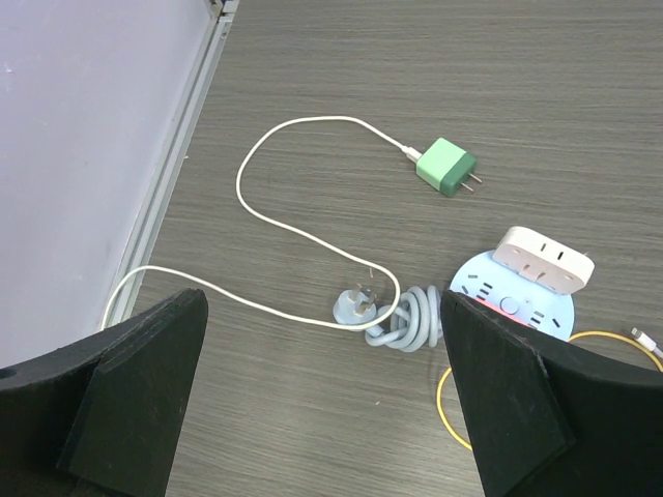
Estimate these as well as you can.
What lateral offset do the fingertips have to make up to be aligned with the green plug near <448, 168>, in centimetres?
Right: 11.5 centimetres.

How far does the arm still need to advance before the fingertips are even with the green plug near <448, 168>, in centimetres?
~22.4 centimetres.

